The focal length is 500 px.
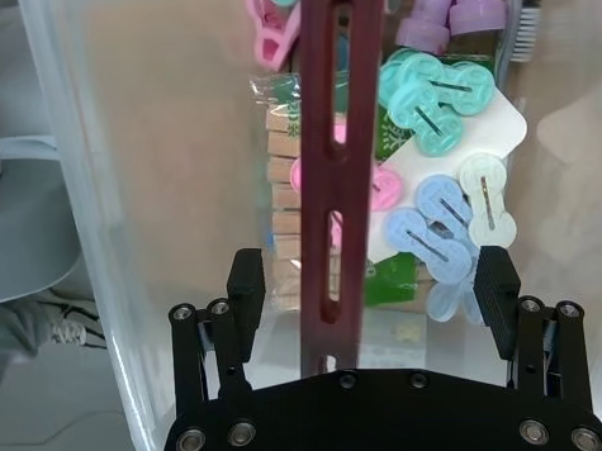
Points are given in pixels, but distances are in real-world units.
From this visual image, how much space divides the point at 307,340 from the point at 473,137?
6.14 inches

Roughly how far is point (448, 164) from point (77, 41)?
0.180m

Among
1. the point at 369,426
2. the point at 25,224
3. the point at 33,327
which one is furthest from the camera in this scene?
the point at 33,327

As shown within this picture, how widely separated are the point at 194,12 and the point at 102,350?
1.143 m

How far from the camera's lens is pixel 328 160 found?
0.118 meters

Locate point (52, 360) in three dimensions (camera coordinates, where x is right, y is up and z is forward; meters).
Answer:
(-0.597, -0.325, 1.245)

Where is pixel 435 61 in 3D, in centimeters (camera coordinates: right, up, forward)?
(6.2, 7.5, 22.2)

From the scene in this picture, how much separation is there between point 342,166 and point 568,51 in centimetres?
18.7

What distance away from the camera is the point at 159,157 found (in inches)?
8.53

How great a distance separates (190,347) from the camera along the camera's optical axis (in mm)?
148

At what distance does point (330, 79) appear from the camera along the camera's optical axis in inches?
4.33

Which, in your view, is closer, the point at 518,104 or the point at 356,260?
the point at 356,260

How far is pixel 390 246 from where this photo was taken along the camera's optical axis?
27.9cm

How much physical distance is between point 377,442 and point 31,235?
35.0 centimetres

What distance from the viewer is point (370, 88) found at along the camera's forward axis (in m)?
0.108

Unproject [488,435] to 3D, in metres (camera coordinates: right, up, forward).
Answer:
(0.042, -0.046, 0.108)

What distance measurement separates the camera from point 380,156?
0.257 m

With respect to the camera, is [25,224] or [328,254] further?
[25,224]

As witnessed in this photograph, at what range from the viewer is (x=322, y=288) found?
137 mm

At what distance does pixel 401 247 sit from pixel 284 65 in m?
0.116

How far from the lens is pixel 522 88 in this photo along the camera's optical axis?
25.3cm

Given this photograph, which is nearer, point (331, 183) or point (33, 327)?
point (331, 183)

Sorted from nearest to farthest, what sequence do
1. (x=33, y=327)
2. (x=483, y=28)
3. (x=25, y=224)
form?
(x=483, y=28) → (x=25, y=224) → (x=33, y=327)
